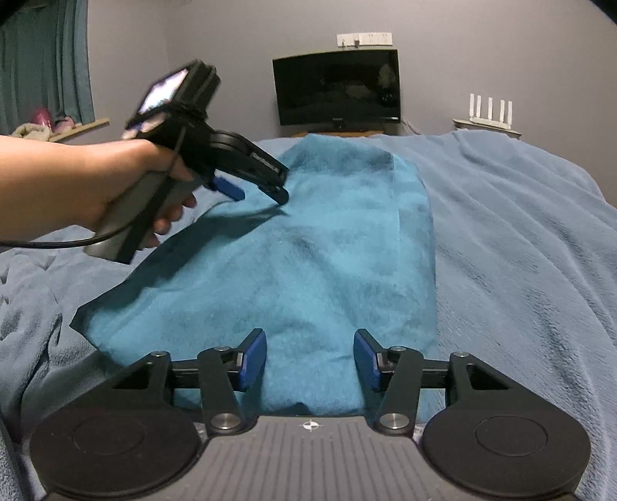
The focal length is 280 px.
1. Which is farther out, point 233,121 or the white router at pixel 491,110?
point 233,121
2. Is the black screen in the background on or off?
Switched off
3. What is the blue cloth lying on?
Bed
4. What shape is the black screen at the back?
Rectangular
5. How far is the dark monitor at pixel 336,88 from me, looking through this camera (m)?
1.87 m
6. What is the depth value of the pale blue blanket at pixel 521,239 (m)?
0.36 m
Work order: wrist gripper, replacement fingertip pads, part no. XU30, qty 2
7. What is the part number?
XU30
